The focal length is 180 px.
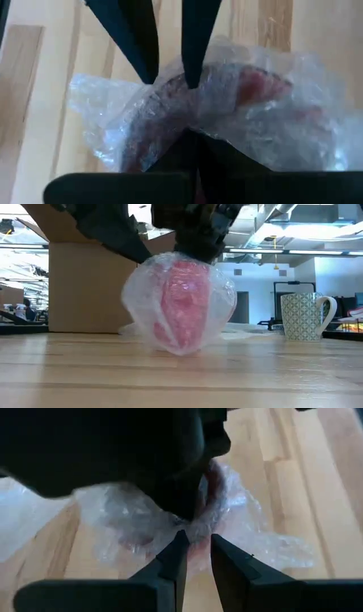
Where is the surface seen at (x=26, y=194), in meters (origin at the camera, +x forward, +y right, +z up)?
(0.159, -0.134, -0.080)

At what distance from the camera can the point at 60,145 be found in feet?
0.53

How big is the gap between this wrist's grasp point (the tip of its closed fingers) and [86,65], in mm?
122

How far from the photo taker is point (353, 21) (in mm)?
149

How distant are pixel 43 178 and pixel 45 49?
116 mm

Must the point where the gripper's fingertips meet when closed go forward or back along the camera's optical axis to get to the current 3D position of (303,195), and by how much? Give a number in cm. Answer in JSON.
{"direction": "back", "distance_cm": 7.4}

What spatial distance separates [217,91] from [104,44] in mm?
118

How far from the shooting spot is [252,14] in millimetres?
157

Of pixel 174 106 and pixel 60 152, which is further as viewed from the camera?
pixel 60 152

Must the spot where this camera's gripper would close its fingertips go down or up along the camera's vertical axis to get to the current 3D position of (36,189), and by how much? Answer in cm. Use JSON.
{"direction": "down", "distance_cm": 5.7}

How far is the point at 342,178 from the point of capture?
0.114 feet

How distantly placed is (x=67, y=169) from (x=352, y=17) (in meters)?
0.27

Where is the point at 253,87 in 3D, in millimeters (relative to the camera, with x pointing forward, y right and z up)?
(107, 42, 9)

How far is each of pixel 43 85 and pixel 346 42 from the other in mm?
263

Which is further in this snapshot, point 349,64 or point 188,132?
point 349,64

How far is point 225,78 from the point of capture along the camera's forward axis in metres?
0.10

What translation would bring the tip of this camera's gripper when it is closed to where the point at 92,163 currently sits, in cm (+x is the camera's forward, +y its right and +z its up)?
(4.6, -8.6, -3.3)

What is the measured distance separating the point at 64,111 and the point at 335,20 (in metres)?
0.24

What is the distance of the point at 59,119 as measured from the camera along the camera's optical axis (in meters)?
0.16

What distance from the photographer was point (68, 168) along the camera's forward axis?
0.515ft

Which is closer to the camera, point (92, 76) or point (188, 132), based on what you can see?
point (188, 132)

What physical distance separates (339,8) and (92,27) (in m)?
0.21

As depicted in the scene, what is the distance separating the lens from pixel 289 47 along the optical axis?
152mm

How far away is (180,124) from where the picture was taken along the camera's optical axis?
109 millimetres

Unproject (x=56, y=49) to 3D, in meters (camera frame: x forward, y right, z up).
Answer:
(0.169, -0.115, 0.050)
